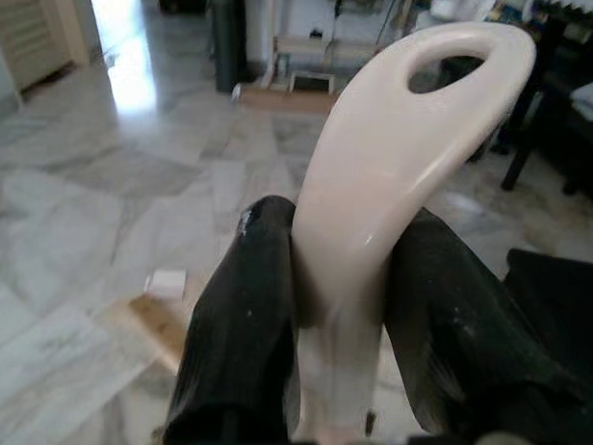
Guess how far point (569, 274) is from the lens. Use cm. Don't use digits.

eighty-seven centimetres

Tell me how far it is between point (184, 277) and point (173, 347). Use cm. Don't use digits.

twenty-two centimetres

Guess how far point (510, 437) is from the lens. Use cm. Don't use digits.

eight centimetres

which is nearer, point (335, 297) or point (21, 327)

point (335, 297)

distance camera point (173, 347)
Use cm. Don't use digits.

eighty-six centimetres

is point (184, 277) behind point (311, 296) depth-wise
(yes/no)

yes

